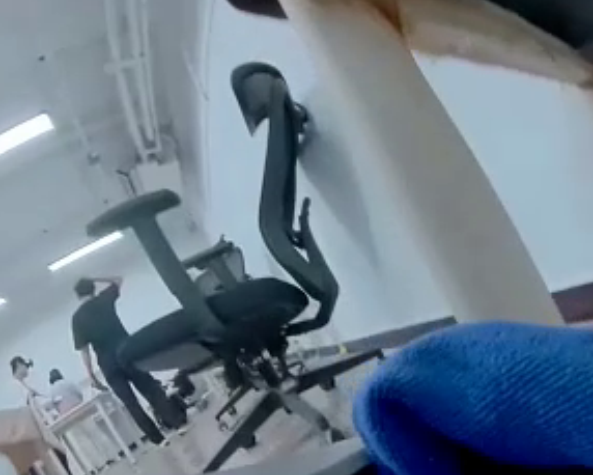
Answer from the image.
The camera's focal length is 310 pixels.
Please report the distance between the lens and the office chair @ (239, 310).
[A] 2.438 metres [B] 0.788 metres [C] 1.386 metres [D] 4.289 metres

B

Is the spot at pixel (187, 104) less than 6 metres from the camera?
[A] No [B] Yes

B

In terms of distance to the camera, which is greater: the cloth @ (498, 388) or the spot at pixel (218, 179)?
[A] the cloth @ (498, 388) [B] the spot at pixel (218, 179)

B

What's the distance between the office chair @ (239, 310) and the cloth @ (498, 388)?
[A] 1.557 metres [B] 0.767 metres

B

